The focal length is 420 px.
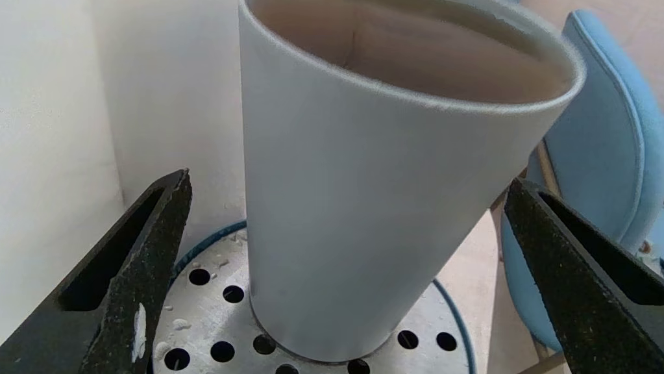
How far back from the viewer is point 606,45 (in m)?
0.60

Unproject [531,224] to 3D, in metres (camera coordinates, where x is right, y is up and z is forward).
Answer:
(0.050, -0.010, 0.109)

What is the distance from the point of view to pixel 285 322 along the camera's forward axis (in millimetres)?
132

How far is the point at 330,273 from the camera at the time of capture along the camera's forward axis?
0.338 feet

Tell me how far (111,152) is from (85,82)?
0.064 feet

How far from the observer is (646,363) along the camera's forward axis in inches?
2.70

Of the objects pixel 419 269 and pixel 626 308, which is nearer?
pixel 626 308

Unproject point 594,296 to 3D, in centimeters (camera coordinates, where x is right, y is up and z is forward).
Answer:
(5.0, -2.1, 8.2)

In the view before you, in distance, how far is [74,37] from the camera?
3.28 inches

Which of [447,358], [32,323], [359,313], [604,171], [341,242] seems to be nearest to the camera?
[32,323]

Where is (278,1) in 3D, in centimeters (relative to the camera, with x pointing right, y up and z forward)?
(-1.2, 4.2, 9.8)

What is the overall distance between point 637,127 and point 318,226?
0.54 meters

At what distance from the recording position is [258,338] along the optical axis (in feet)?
0.49

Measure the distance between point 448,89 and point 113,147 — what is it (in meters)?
0.09

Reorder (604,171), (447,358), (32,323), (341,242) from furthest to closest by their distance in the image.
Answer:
(604,171) → (447,358) → (341,242) → (32,323)

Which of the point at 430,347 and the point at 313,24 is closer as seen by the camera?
the point at 313,24

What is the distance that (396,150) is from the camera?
0.07 metres

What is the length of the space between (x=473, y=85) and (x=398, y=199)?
0.156ft

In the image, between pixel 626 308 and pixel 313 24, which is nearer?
pixel 626 308

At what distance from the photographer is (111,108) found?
99 millimetres

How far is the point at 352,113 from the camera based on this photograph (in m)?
0.07

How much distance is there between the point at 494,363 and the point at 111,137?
1207 mm

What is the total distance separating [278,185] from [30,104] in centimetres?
5.4
